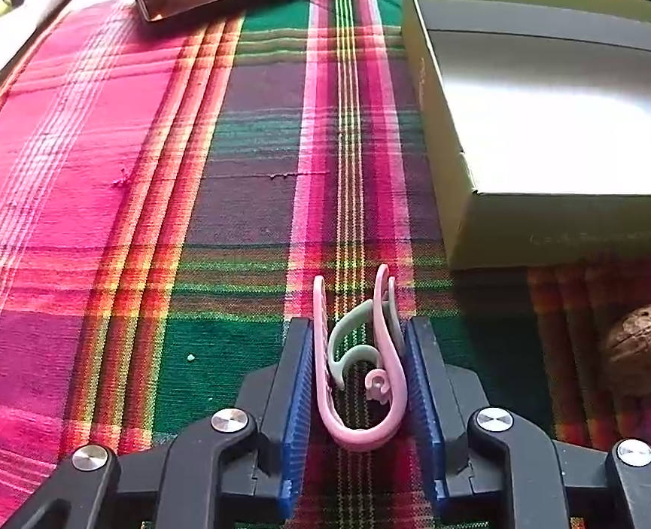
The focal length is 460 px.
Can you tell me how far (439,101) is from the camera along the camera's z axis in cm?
13.9

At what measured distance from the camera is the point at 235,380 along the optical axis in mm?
127

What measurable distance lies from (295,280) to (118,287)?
0.197 feet

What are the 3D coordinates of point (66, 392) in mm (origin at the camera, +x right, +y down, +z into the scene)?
(-81, 42, 126)

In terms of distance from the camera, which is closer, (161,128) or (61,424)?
(61,424)

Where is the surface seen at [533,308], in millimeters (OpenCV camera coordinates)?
(63, 15, 133)

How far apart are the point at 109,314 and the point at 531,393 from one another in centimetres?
13.1

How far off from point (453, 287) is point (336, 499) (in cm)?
7.1

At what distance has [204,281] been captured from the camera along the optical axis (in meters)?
0.144

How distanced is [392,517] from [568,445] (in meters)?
0.053

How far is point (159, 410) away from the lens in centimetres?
12.3

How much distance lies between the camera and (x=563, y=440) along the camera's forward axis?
11.0 centimetres

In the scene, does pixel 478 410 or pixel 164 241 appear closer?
pixel 478 410

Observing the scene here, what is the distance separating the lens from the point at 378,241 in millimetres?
149

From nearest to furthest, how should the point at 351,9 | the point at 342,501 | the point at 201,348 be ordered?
the point at 342,501
the point at 201,348
the point at 351,9

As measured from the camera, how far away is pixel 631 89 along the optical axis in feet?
0.606

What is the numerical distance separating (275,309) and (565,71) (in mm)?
179

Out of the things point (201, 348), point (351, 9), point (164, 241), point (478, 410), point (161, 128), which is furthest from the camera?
point (351, 9)

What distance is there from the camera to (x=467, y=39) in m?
0.207

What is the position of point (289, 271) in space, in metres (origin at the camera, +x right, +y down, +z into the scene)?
(-0.011, 0.002, 0.145)

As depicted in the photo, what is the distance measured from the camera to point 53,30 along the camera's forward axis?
0.252 m

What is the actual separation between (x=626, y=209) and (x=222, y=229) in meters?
0.128
